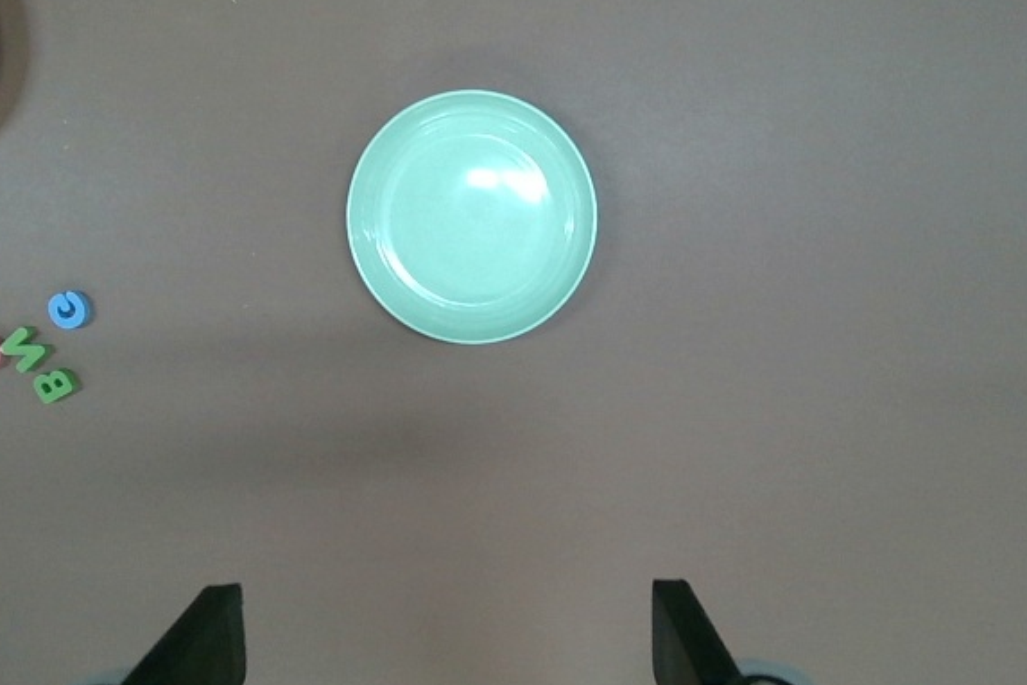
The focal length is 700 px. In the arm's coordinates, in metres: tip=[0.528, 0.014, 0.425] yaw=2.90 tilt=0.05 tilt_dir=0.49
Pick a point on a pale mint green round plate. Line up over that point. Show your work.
Pale mint green round plate: at (472, 208)
Where the gripper would land: (495, 340)
Gap right in the image ~ -0.019 m
Gap up in the image ~ 0.106 m
Image right, in the arm's axes = (cos(yaw), sin(yaw)) = (cos(2.90), sin(2.90)) = (-0.971, 0.239)
Image up, in the arm's axes = (-sin(yaw), cos(yaw)) = (-0.239, -0.971)
Move = gap right * image right + gap up * image up = -0.019 * (-0.971, 0.239) + 0.106 * (-0.239, -0.971) = (-0.007, -0.107) m
New position = tip + move = (0.528, 0.014) + (-0.007, -0.107) = (0.521, -0.093) m
Distance to move = sqrt((-0.007)**2 + (-0.107)**2) = 0.107 m
Lined up already (within 0.02 m)? 0.107 >= 0.02, so no
